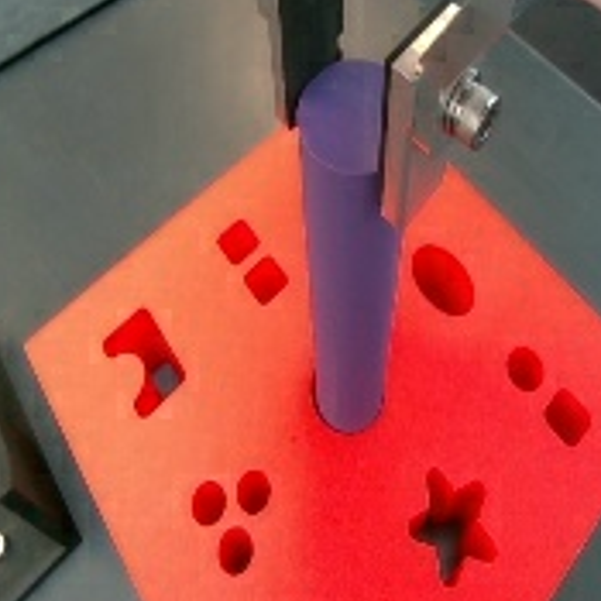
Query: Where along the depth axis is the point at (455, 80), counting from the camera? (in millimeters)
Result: 114 mm.
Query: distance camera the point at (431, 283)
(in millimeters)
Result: 308 mm.
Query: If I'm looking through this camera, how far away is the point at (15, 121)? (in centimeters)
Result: 40.5 cm.
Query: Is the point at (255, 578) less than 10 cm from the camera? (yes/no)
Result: No.
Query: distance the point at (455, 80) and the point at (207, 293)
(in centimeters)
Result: 19.2 cm.
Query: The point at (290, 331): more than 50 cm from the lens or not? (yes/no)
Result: No.
